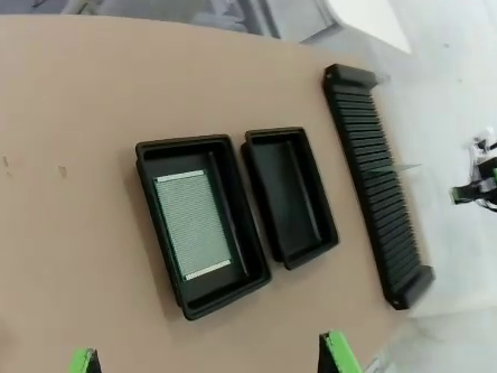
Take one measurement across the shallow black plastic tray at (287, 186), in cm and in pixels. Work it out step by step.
True span: about 18.8 cm
Edges: (270, 130), (309, 259)
Span in the image = sqrt((309 - 270)^2 + (259 - 130)^2) = 135 px
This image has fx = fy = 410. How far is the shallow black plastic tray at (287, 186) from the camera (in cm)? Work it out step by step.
Distance from the camera = focal length * true span / span in the image = 410 * 18.8 / 135 = 57.1 cm
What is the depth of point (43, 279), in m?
0.340
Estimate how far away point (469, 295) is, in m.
1.659
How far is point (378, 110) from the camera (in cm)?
87.8
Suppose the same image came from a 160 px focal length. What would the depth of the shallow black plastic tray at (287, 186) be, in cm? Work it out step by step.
Distance from the camera = focal length * true span / span in the image = 160 * 18.8 / 135 = 22.3 cm
